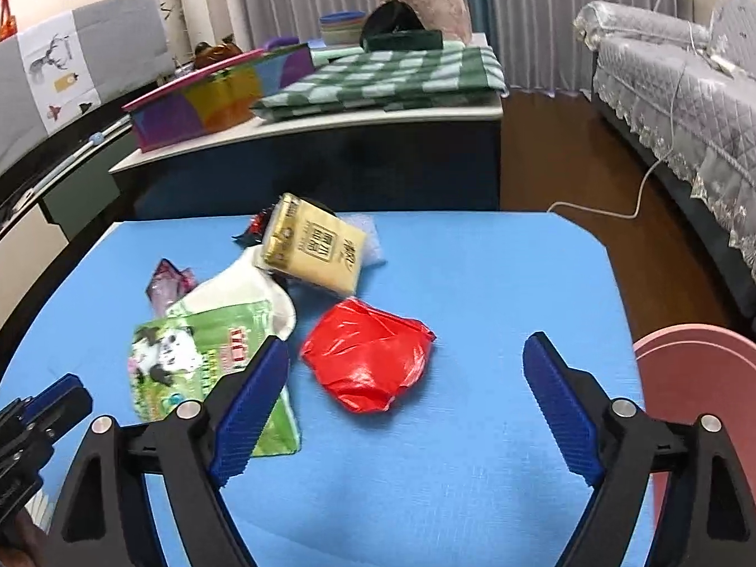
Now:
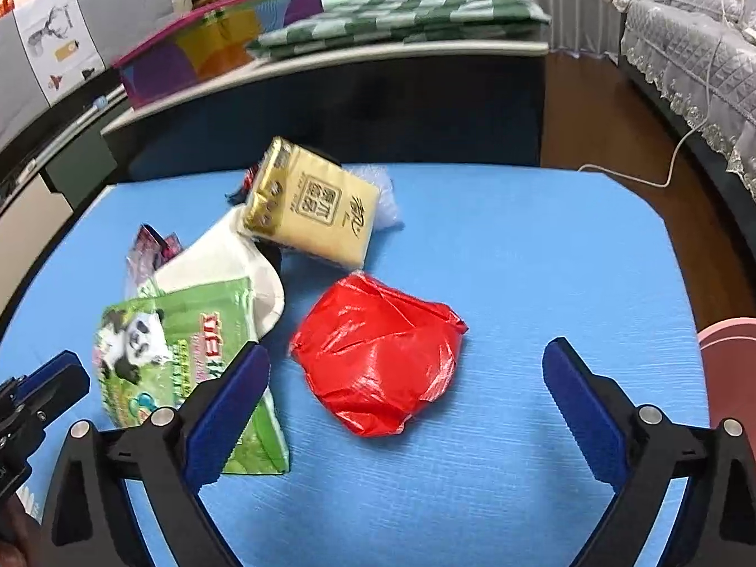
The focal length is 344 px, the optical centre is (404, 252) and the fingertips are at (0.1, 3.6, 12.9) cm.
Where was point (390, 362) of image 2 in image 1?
[378, 359]
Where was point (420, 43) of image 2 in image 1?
[398, 111]
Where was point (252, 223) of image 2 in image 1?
[270, 259]
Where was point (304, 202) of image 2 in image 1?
[309, 244]
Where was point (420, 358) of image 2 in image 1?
[400, 356]
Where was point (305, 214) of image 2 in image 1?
[310, 253]
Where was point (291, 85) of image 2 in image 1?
[289, 142]
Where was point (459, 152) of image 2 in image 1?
[432, 201]
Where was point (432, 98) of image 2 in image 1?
[409, 157]
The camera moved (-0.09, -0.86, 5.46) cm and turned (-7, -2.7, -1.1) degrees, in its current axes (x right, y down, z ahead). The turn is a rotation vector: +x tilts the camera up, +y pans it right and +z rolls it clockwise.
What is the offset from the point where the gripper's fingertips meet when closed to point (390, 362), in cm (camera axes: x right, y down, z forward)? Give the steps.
In image 1: (378, 359)
Lens distortion: small
Corrected for the turn = (378, 359) rotated by (7, 2.7, 1.1) degrees = (393, 314)
Parallax in y = 314 - 362 = -48 px
Pixels from centre = 314 - 252 = 62 px
Depth = (focal length * move down - pixels from centre * move ahead) / parallax = (344 * (-0.86) - 62 * 5.46) / (-48) = (-295.84 - 338.52) / (-48) = -634.36 / (-48) = 13.2 cm
Right of the camera: about -0.5 cm
Down from the camera: about 4.4 cm
Offset = (right, down, depth) - fingertips = (-0.5, 4.4, 13.2) - (0.1, 3.6, 12.9) = (-0.6, 0.8, 0.3) cm
Is that point where the fingertips would close? yes
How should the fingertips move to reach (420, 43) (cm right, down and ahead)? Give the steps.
In image 1: (398, 111)
Lens distortion: too large to triangulate
Depth by eye: about 21.8 cm
Right of the camera: about 1.2 cm
Down from the camera: about -15.2 cm
Offset = (right, down, depth) - fingertips = (1.2, -15.2, 21.8) - (0.1, 3.6, 12.9) = (1.1, -18.8, 8.9) cm
Is that point where the fingertips would close? no
